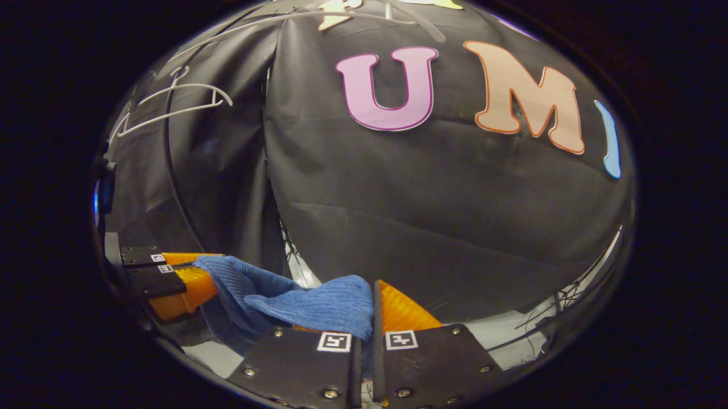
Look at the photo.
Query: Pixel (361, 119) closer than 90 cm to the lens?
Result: yes
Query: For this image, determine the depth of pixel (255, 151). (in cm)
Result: 51.4 cm
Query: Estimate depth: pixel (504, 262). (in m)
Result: 0.393 m
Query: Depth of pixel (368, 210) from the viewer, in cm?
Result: 49.7 cm
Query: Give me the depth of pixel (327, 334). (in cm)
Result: 6.6 cm
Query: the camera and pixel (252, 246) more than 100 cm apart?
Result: no
